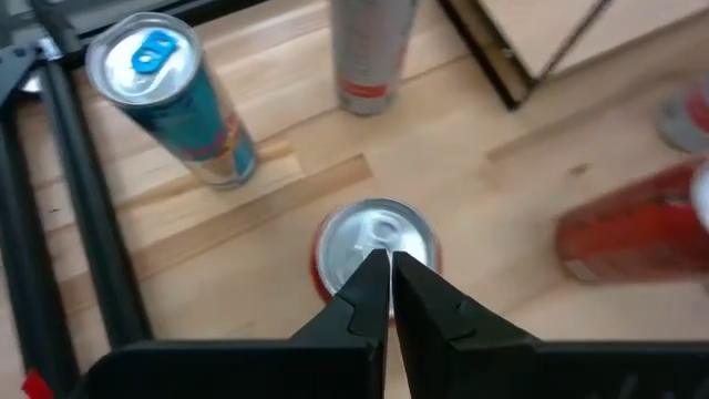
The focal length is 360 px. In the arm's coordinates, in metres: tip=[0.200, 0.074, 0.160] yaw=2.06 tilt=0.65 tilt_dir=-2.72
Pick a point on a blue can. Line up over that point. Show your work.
Blue can: at (172, 98)
Spot straight below the gripper: (360, 294)
Gap right in the picture ≈ -0.097 m
Gap up in the picture ≈ 0.084 m
Picture right, in the arm's axes = (cos(yaw), sin(yaw)) = (cos(2.06), sin(2.06)) = (-0.470, 0.883)
Picture up, in the arm's axes = (-sin(yaw), cos(yaw)) = (-0.883, -0.470)
Move = gap right × picture right + gap up × picture up = -0.097 × (-0.470, 0.883) + 0.084 × (-0.883, -0.470) = (-0.029, -0.125) m
Target = tip + move = (0.200, 0.074) + (-0.029, -0.125) = (0.171, -0.051) m
Distance to move = √((-0.029)² + (-0.125)²) = 0.128 m
Lined up before moving (within 0.02 m)? 0.128 ≥ 0.02, so no
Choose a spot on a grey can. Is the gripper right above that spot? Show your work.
Grey can: at (371, 53)
Spot straight below the gripper: (360, 294)
Gap right in the picture ≈ 0.004 m
Gap up in the picture ≈ 0.148 m
Picture right, in the arm's axes = (cos(yaw), sin(yaw)) = (cos(2.06), sin(2.06)) = (-0.470, 0.883)
Picture up, in the arm's axes = (-sin(yaw), cos(yaw)) = (-0.883, -0.470)
Move = gap right × picture right + gap up × picture up = 0.004 × (-0.470, 0.883) + 0.148 × (-0.883, -0.470) = (-0.133, -0.066) m
Target = tip + move = (0.200, 0.074) + (-0.133, -0.066) = (0.067, 0.008) m
Distance to move = √((-0.133)² + (-0.066)²) = 0.148 m
Lined up (within 0.02 m)? 0.148 ≥ 0.02, so no
